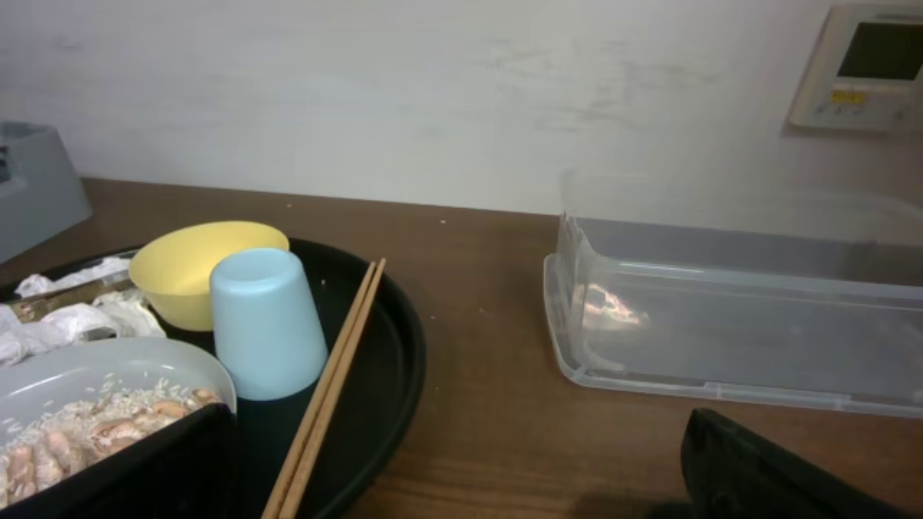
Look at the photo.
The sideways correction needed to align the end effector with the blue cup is 0.12 meters left.
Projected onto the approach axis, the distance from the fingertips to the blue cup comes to 0.18 meters.
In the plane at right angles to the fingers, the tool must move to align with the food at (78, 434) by 0.22 meters left and 0.14 meters down.
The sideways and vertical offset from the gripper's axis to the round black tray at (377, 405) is 0.06 meters left and 0.15 meters down.
